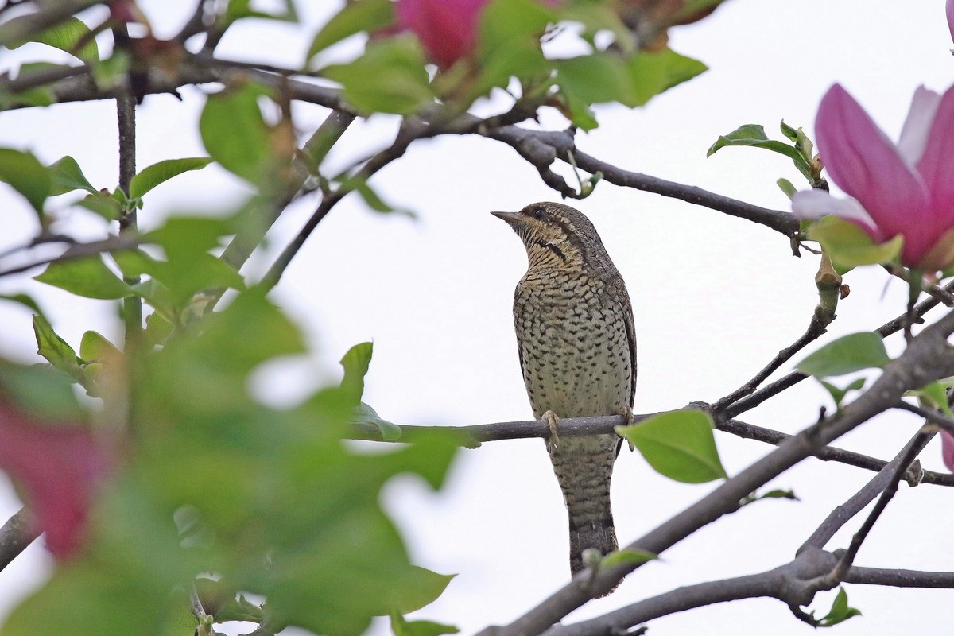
The camera sees the young leaf seen at [677, 445] at a depth of 65 centimeters.
The image puts the pink petal seen at [872, 172] at a depth of 63 centimeters.
Between the spot at [222, 416] and the spot at [921, 361], the object deeper in the scene is the spot at [921, 361].
Taking depth into account, the green leaf seen at [385, 77] and the young leaf seen at [677, 445] are 19 centimeters apart.
The distance between the lens and the green leaf seen at [385, 77] is 58 centimeters.
The depth of the spot at [374, 90] is 59 centimeters.
Straight-line distance, the spot at [261, 163] to the pink petal seen at [872, 172]: 24 centimeters.
